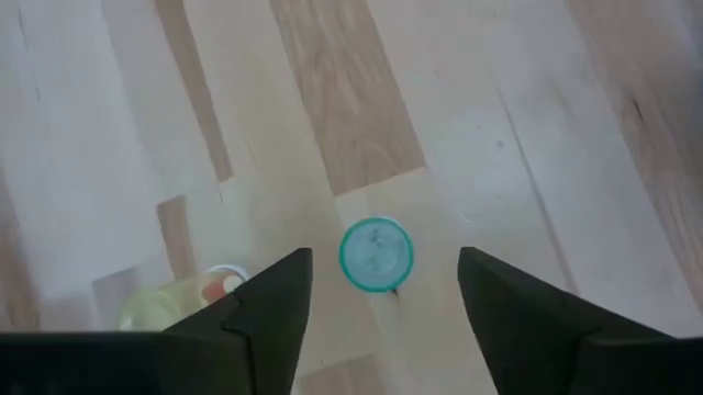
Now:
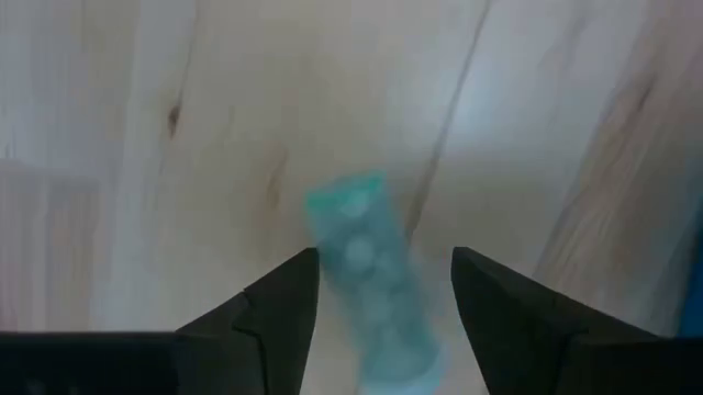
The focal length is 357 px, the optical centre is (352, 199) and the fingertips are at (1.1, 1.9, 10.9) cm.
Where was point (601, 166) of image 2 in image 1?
[649, 158]
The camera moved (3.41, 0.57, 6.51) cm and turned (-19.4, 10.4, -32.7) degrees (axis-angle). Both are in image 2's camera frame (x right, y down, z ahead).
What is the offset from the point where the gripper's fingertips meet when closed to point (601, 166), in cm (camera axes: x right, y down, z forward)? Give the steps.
Match in image 1: (649, 158)
Lens distortion: small, but there's too little parallax to triangulate reliably
Estimated depth ~ 10.9 cm
Right of the camera = (x - centre x) * depth / focal length = (601 - 352) * 10.9 / 357 = 7.6 cm
Down from the camera = (y - centre y) * depth / focal length = (166 - 199) * 10.9 / 357 = -1.0 cm
Offset = (right, down, depth) - fingertips = (7.6, -1.0, 10.9) - (1.1, 1.9, 10.9) = (6.5, -2.9, 0.0) cm
Would closing now pinch that exact spot? no
